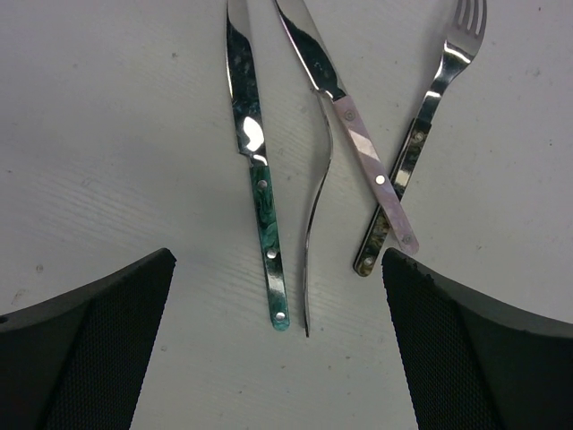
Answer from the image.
If this photo were flipped vertically, would the pink-handled knife seen at (367,161) appear on the left or right side of the gripper? -> Right.
If the image is revealed gradually from the bottom up, which of the dark-handled fork seen at (428,116) or the teal-handled knife seen at (261,193) appears first? -> The teal-handled knife.
Is the gripper's left side, from the camera's view, the side facing the dark-handled fork seen at (428,116)? -> No.
Going to the pink-handled knife seen at (367,161) and then back again, does the gripper move leftward first, in the camera's view? -> No.
